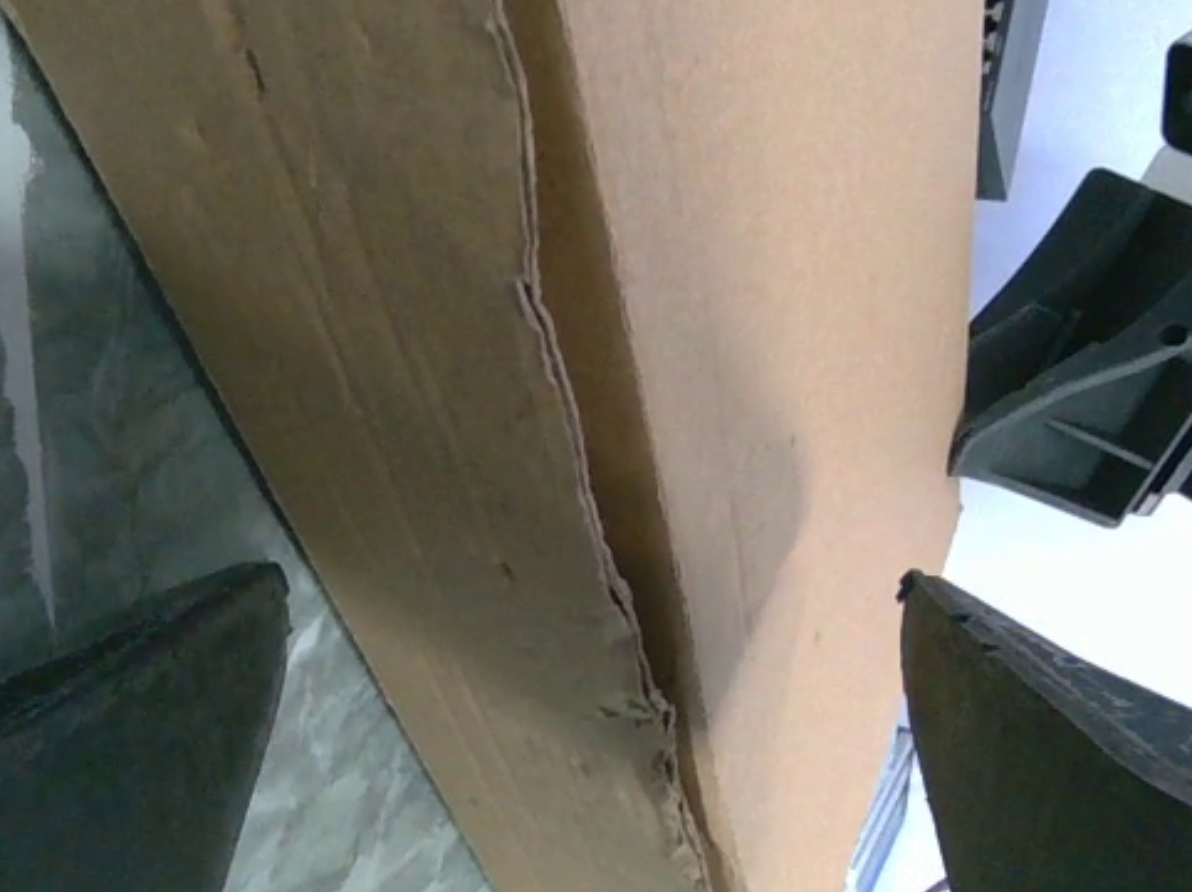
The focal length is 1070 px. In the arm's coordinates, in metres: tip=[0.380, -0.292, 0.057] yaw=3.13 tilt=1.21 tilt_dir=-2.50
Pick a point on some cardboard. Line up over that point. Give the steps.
Cardboard: at (520, 117)
Going straight down, the gripper lands at: (586, 589)
Error right in the picture ~ -0.047 m
Error up in the picture ~ 0.060 m
Picture right, in the arm's axes = (cos(yaw), sin(yaw)) = (cos(3.13), sin(3.13)) = (-1.000, 0.012)
Picture up, in the arm's axes = (-sin(yaw), cos(yaw)) = (-0.012, -1.000)
Move = error right * picture right + error up * picture up = -0.047 * (-1.000, 0.012) + 0.060 * (-0.012, -1.000) = (0.046, -0.061) m
New position = tip + move = (0.380, -0.292) + (0.046, -0.061) = (0.426, -0.353) m
Length of the move = sqrt(0.046**2 + (-0.061)**2) = 0.076 m
Lined up before the move (within 0.02 m)? 0.076 >= 0.02, so no
